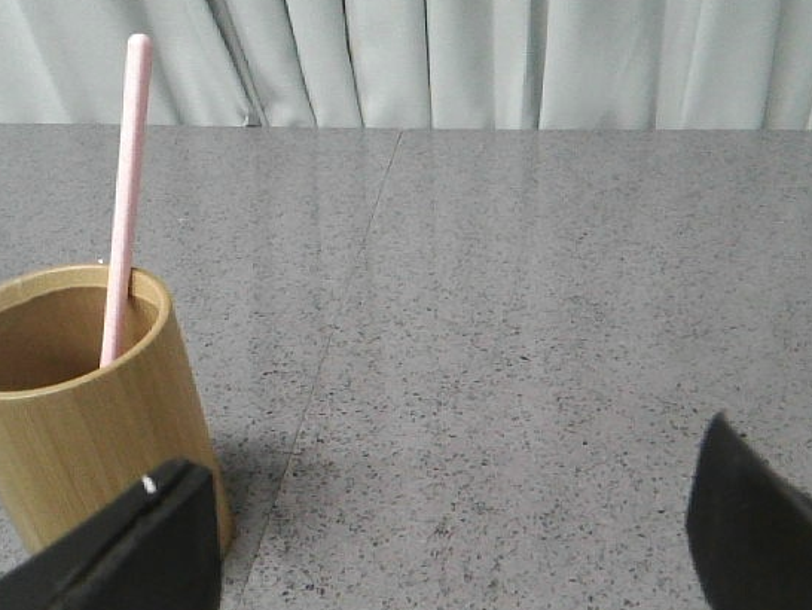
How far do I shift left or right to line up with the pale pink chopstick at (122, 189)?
4.8 in to the left.
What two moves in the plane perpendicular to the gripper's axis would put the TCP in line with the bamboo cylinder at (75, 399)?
4.8 in to the left and 1.7 in down.
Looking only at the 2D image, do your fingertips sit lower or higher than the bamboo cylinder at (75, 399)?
Lower.
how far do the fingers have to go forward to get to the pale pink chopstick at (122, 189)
7.0 in.
